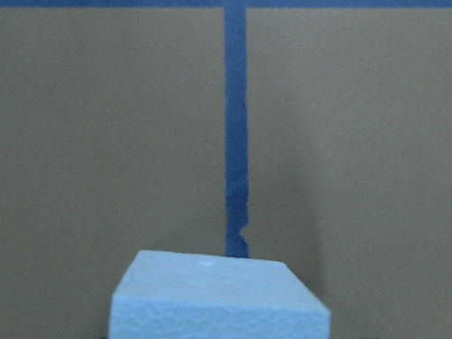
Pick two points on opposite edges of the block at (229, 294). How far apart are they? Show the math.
Actual size ≈ 5.8 cm
Opposite edges: (113, 294), (312, 294)
Apparent size = 312 − 113 = 199 px
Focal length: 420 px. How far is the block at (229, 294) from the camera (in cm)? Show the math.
Depth = focal length × actual size / apparent size = 420 × 5.8 / 199 = 12.2 cm
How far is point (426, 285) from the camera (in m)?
0.177
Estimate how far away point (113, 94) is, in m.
0.181
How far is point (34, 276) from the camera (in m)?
0.173
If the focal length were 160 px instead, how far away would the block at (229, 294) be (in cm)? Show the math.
Depth = focal length × actual size / apparent size = 160 × 5.8 / 199 = 4.7 cm
